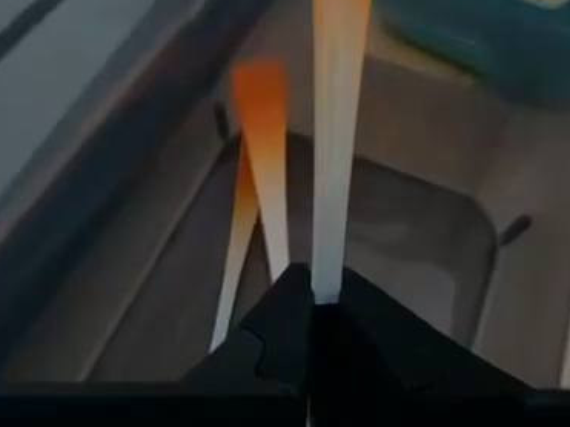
Operator: what is distance between pixel [277, 140] and pixel [160, 66]
[inches] Just the number.
Robot: 3.3
Operator: how about pixel [180, 31], is it farther than 4 in from the camera
Write 1 for yes and 0 for no.
Robot: 1
Operator: Compute the depth of pixel [122, 3] in camera coordinates. [inches] Just the number.
Robot: 9.9
Operator: Could you work out the distance between pixel [477, 79] and pixel [538, 403] in inches? Just the number.
Robot: 8.8
Operator: Check the photo: how much farther is pixel [160, 66] than pixel [277, 140] in inches? Just the number.
Robot: 2.0
Operator: Tell me: pixel [477, 79] or pixel [538, 403], which is nearer the camera?
Robot: pixel [538, 403]
Operator: Work out how far pixel [486, 151] is from the camera's viewpoint. [inches] Just the number.
Robot: 8.5
